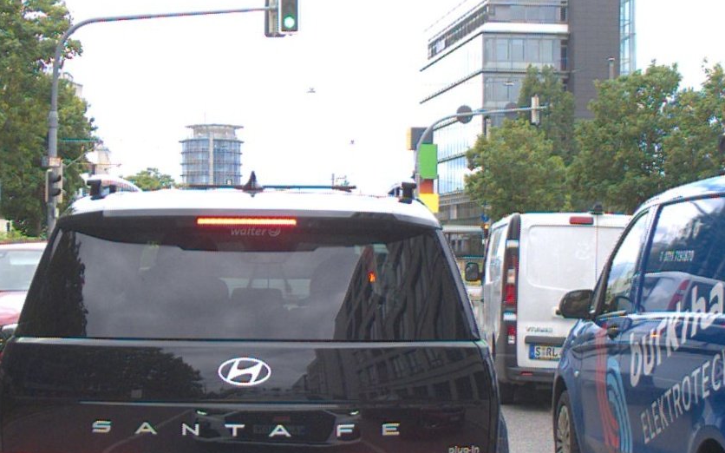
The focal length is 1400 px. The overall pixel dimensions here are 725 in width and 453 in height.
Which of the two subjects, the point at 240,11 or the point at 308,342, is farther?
the point at 240,11

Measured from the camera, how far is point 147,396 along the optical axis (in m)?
4.31

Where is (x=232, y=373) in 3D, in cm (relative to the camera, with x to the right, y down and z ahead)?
(-39, 42, 420)

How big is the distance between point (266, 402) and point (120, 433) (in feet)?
1.55

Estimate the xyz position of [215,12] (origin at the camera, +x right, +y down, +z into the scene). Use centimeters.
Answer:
(-291, -404, 2775)

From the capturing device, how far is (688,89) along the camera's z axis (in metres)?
65.7

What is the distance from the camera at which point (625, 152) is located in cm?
6530

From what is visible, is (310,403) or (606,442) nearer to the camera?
(310,403)

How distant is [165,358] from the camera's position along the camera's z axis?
4284 millimetres

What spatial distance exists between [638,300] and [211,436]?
3996 millimetres

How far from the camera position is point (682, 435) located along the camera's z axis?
258 inches

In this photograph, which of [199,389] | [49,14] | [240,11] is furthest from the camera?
[49,14]

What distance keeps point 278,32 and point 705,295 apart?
71.6 feet

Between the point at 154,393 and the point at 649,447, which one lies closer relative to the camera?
the point at 154,393

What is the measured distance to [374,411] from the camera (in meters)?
4.31

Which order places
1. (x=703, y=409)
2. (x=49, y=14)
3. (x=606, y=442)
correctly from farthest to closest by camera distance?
(x=49, y=14)
(x=606, y=442)
(x=703, y=409)

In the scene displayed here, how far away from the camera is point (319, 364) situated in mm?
4428

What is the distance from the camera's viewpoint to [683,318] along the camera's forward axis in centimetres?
671

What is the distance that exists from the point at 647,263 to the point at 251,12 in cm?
2079

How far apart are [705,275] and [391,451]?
2.83 m

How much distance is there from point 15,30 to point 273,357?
45.8 m

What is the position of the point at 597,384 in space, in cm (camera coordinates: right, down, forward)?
(141, 91, 846)

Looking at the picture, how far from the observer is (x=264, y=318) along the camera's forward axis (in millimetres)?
4289
